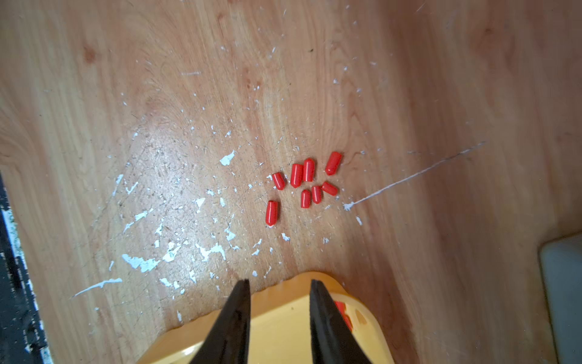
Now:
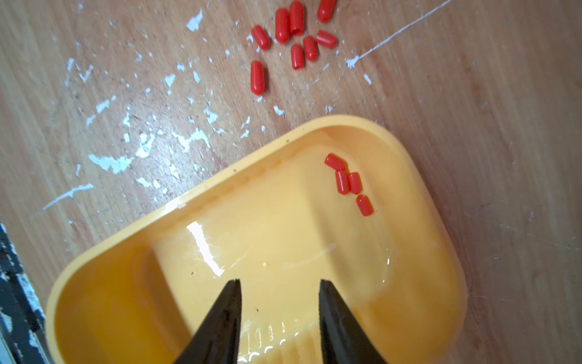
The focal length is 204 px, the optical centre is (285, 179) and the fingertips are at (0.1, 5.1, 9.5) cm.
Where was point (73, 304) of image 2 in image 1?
out of view
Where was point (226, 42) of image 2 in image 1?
[250, 178]
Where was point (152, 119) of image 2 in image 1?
[180, 231]
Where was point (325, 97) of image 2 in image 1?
[323, 230]
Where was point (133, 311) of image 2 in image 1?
out of view
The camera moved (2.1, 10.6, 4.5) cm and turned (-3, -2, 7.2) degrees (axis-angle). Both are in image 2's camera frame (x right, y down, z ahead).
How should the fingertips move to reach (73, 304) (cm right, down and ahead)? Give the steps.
Same point in image 1: out of view, so can't triangulate
Depth ≈ 13.4 cm
Right of the camera ≈ -14.0 cm
Down from the camera ≈ 7.7 cm
Offset = (right, down, depth) - fingertips = (-14.0, 7.7, 13.4) - (0.1, 5.1, 9.5) = (-14.1, 2.6, 3.9) cm
Between the fingers? no
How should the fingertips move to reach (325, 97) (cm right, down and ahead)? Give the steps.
Same point in image 1: (323, 230)
Lens distortion: small, but non-square pixels can throw off triangulation
Depth ≈ 18.6 cm
Right of the camera ≈ 3.6 cm
Down from the camera ≈ -7.0 cm
Offset = (right, down, depth) - fingertips = (3.6, -7.0, 18.6) - (0.1, 5.1, 9.5) = (3.5, -12.1, 9.1) cm
Between the fingers? no
